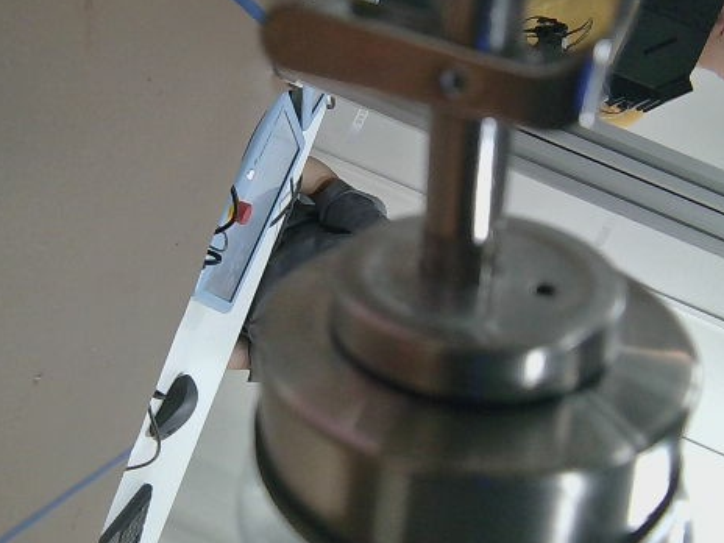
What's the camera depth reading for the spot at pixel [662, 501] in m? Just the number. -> 0.180
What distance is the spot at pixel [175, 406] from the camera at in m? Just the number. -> 1.088
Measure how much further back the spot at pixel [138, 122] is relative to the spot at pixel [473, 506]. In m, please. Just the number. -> 0.279
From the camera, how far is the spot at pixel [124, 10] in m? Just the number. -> 0.370
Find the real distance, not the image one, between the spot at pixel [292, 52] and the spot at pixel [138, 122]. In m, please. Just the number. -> 0.289
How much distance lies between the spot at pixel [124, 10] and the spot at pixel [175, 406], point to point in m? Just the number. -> 0.810
